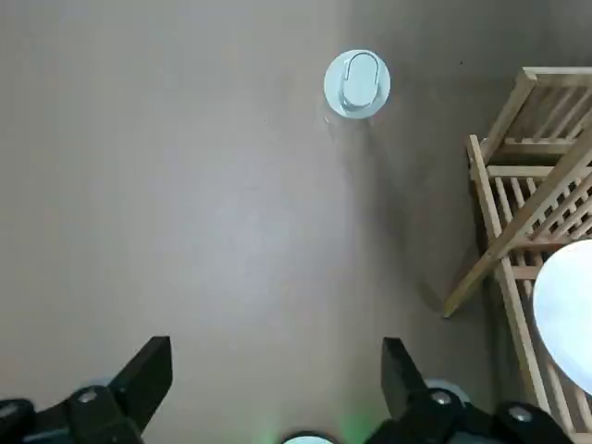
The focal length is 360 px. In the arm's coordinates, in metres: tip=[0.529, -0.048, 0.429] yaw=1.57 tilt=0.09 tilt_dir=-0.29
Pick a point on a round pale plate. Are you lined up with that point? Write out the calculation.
Round pale plate: at (561, 300)
Where the gripper would land: (303, 201)
Error right in the picture ≈ 0.304 m
Error up in the picture ≈ -0.090 m
Picture right, in the arm's axes = (cos(yaw), sin(yaw)) = (cos(1.57), sin(1.57)) = (0.001, 1.000)
Picture up, in the arm's axes = (-sin(yaw), cos(yaw)) = (-1.000, 0.001)
Move = error right × picture right + error up × picture up = 0.304 × (0.001, 1.000) + (-0.090) × (-1.000, 0.001) = (0.090, 0.304) m
Goal = tip + move = (0.529, -0.048) + (0.090, 0.304) = (0.619, 0.256) m
Length of the move = √(0.090² + 0.304²) = 0.317 m
Lined up (within 0.02 m)? 0.317 ≥ 0.02, so no
